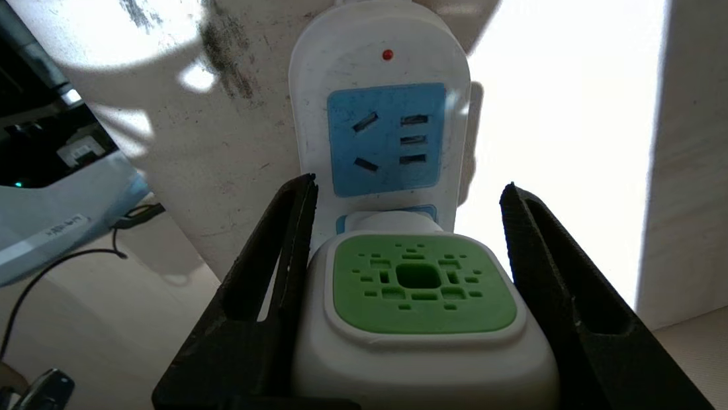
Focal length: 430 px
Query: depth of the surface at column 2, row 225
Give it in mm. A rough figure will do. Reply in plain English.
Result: The surface at column 2, row 225 sits about 654 millimeters away.
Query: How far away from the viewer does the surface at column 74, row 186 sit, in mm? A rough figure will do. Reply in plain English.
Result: It's roughly 644 millimeters from the lens.
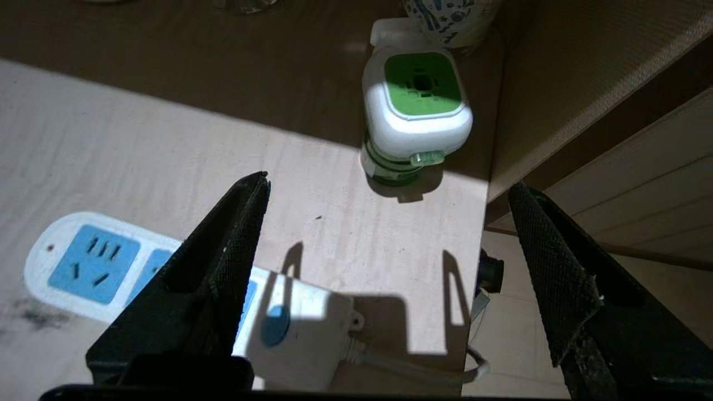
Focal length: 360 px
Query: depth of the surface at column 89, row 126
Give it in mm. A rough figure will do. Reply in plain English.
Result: The surface at column 89, row 126 sits about 251 millimeters away.
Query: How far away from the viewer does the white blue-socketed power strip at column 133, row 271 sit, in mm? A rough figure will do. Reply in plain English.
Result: It's roughly 212 millimeters from the lens.
